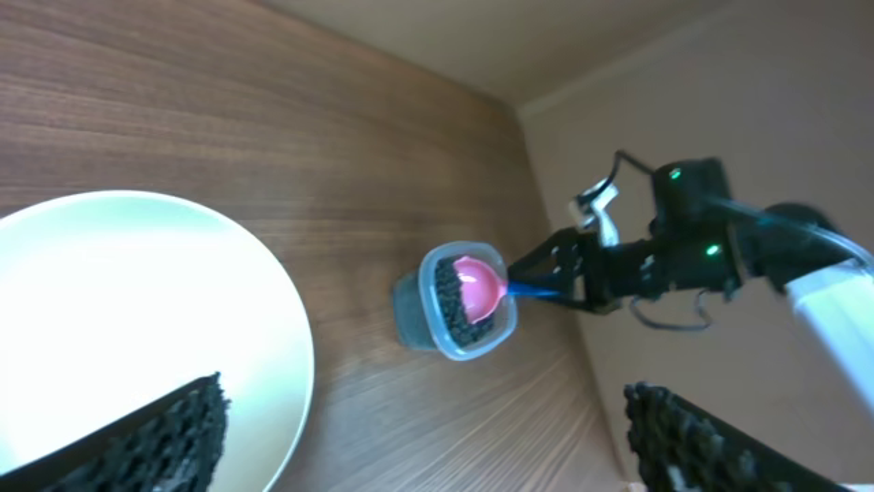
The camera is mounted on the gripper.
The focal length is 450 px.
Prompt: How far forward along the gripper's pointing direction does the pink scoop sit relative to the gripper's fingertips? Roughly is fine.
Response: approx. 37 centimeters

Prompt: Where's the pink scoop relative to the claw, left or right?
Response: right

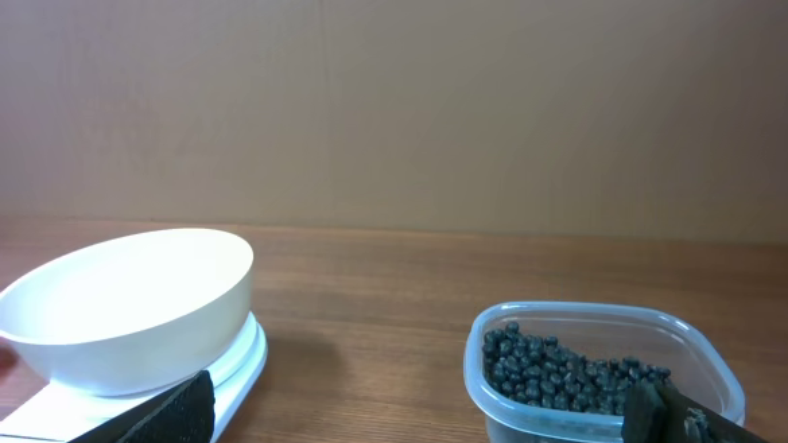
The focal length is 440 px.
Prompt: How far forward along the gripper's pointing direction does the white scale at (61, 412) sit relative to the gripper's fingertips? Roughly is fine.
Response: approx. 16 centimeters

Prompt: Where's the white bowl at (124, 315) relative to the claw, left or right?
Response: left

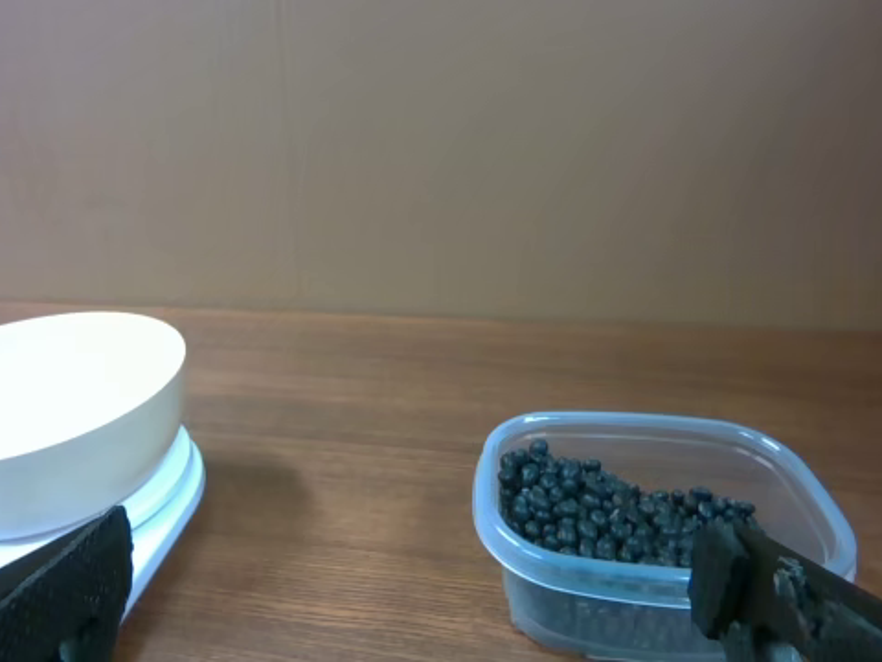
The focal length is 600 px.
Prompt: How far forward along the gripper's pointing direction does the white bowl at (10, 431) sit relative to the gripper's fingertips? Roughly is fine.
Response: approx. 24 centimeters

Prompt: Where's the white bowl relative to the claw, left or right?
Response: left

